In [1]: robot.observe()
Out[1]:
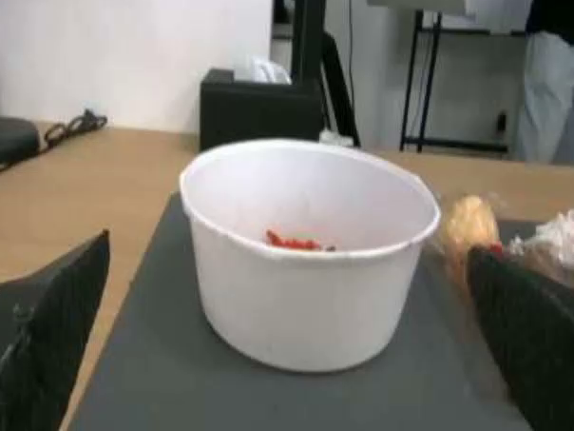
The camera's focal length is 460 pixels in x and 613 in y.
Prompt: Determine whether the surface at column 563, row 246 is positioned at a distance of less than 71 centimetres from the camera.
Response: yes

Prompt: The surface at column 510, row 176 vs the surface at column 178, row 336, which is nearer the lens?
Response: surface at column 178, row 336

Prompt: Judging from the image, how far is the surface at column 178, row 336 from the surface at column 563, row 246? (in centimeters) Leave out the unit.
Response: 44.9

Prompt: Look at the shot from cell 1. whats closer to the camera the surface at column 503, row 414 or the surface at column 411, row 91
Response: surface at column 503, row 414

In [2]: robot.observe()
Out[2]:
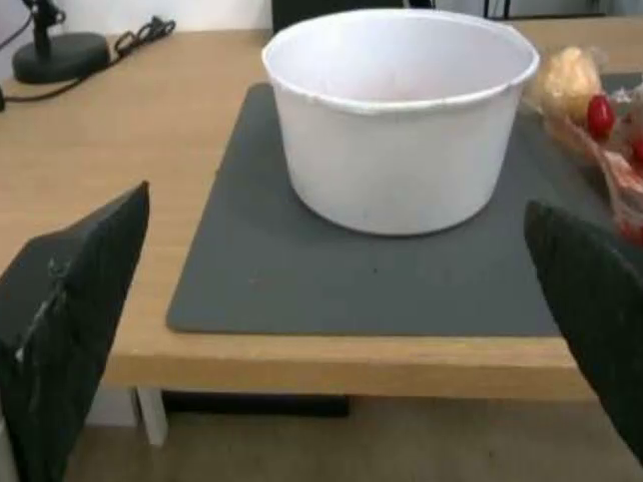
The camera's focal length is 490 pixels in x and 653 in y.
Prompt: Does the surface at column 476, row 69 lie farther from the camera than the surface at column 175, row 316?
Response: yes

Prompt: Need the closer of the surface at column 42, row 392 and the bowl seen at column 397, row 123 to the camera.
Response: surface at column 42, row 392

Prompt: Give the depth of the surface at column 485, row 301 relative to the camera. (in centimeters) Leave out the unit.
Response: 33.6

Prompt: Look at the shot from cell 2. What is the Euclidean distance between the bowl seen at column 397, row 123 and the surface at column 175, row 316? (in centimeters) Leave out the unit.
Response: 18.3

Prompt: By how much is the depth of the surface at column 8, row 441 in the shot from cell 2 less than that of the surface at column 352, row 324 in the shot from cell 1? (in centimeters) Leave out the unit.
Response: 28.3

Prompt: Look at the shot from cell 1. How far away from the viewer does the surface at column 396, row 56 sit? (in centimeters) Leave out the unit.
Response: 297.1

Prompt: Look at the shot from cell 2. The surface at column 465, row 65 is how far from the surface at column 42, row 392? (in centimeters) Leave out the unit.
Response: 46.3

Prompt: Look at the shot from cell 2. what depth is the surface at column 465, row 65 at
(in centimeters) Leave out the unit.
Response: 47.6

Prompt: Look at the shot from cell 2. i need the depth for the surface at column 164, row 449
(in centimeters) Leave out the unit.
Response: 120.0

